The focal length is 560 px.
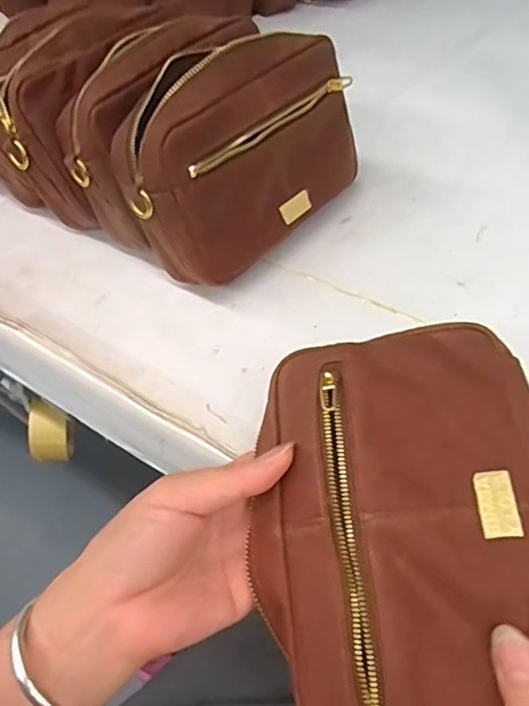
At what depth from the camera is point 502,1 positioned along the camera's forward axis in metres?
0.75

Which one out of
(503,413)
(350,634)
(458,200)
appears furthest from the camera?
(458,200)

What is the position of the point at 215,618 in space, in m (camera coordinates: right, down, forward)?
(-0.023, 0.126, 0.263)

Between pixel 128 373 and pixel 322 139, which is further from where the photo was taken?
pixel 322 139

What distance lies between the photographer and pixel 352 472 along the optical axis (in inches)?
10.06

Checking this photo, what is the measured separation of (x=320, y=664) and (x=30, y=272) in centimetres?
37.3

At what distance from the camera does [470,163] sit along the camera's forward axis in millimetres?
510

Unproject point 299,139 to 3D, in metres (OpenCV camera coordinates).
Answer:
(0.025, -0.154, 0.401)

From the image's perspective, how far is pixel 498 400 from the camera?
0.867 feet

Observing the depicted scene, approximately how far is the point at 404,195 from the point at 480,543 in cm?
33.8

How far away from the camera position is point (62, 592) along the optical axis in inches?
9.98

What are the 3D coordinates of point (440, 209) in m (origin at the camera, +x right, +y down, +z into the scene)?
(0.152, -0.123, 0.480)

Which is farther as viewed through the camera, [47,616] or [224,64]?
[224,64]

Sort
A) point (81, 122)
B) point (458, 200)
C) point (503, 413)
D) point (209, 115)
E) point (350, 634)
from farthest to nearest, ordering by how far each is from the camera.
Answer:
1. point (458, 200)
2. point (81, 122)
3. point (209, 115)
4. point (503, 413)
5. point (350, 634)

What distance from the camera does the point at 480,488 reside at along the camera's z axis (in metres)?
0.24

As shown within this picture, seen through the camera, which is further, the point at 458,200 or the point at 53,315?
the point at 458,200

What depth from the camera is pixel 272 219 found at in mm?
416

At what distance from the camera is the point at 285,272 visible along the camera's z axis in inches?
16.86

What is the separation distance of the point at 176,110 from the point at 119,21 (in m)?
0.18

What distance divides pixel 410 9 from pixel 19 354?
0.69 metres

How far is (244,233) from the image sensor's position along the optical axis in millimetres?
400

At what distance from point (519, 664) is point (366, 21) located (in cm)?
77.0

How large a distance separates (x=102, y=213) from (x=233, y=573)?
296mm
